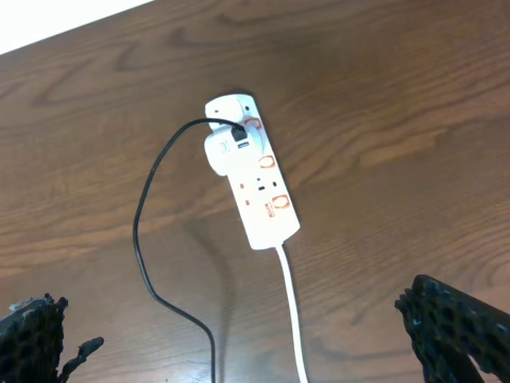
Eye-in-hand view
Prompt: Along the gripper's forward direction, how far do the fingertips have left to the white adapter seen at (x=241, y=159)?
Response: roughly 31.8 centimetres

Prompt: Do we move right or left to line up with the white adapter seen at (x=241, y=159)?
Response: right

